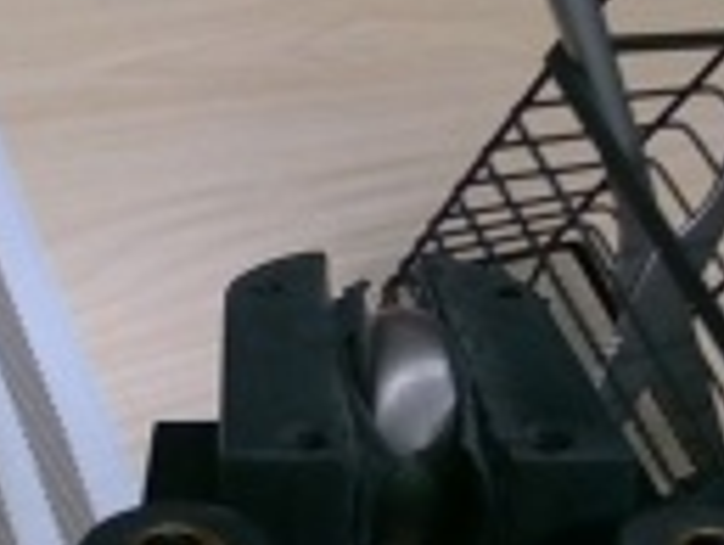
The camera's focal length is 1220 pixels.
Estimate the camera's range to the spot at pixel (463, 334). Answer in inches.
3.9 in
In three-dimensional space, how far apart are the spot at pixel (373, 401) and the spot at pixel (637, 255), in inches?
9.4 in
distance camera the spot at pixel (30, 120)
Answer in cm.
39.1 cm
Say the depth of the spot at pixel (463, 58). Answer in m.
0.491 m
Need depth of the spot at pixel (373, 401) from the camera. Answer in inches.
3.7 in
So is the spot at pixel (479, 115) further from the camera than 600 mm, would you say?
no
